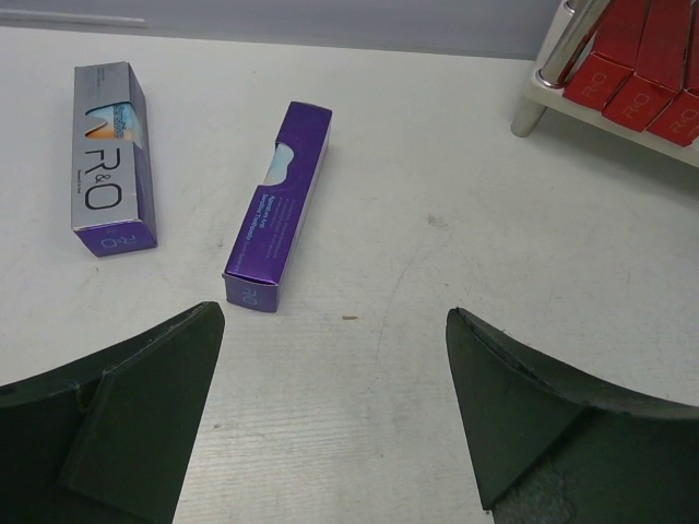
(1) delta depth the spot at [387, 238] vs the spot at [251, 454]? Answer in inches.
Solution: ~4.0 in
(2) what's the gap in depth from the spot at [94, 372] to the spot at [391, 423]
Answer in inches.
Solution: ~8.6 in
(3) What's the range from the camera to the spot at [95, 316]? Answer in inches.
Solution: ~12.4 in
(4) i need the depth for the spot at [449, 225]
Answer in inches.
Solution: ~15.7 in
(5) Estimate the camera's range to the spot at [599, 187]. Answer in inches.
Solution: ~17.7 in
